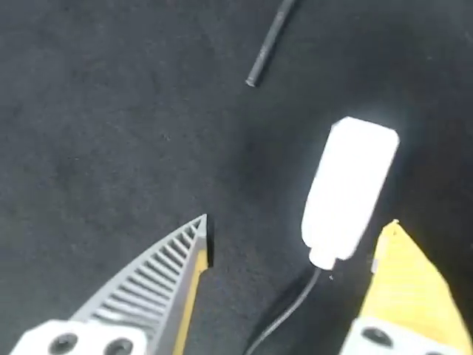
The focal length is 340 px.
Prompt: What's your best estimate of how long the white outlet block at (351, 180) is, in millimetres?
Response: 58 millimetres

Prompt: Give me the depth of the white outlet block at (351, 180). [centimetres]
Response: 11.6 centimetres

